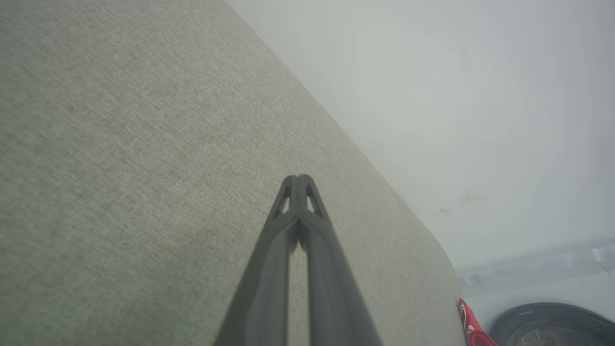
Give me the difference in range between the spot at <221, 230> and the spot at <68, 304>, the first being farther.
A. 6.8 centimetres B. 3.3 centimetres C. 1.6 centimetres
A.
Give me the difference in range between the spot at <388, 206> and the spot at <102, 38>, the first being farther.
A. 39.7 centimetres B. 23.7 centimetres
B.
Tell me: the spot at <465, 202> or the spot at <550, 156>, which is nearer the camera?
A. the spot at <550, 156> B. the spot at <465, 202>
A.
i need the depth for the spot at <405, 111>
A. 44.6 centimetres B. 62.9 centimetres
B.
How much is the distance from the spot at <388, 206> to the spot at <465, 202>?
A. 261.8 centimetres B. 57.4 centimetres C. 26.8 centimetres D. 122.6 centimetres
B.
